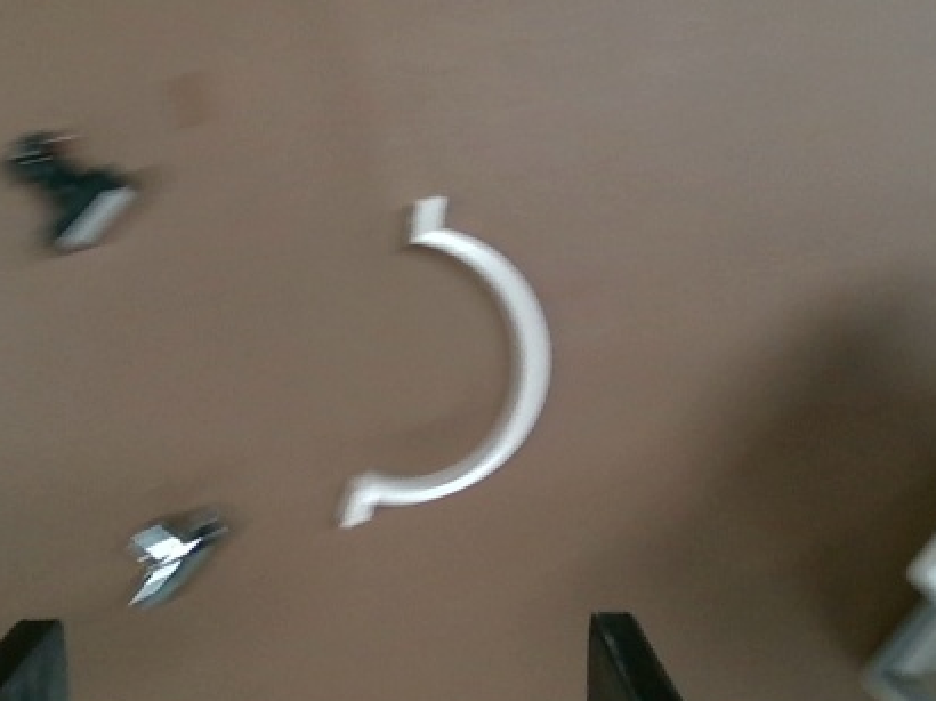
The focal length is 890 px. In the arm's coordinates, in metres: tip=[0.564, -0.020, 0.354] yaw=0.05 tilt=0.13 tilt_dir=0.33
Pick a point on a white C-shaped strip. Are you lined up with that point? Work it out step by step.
White C-shaped strip: at (373, 487)
Going straight down, the gripper lands at: (295, 377)
Offset right in the image ≈ 0.044 m
Offset up in the image ≈ -0.064 m
Image right, in the arm's axes = (cos(yaw), sin(yaw)) = (cos(0.05), sin(0.05)) = (0.999, 0.050)
Image up, in the arm's axes = (-sin(yaw), cos(yaw)) = (-0.050, 0.999)
Move = offset right · image right + offset up · image up = 0.044 · (0.999, 0.050) + (-0.064) · (-0.050, 0.999) = (0.047, -0.062) m
Goal = tip + move = (0.564, -0.020) + (0.047, -0.062) = (0.611, -0.082) m
Distance to move = √(0.047² + (-0.062)²) = 0.078 m
Lined up (within 0.02 m)? 0.078 ≥ 0.02, so no
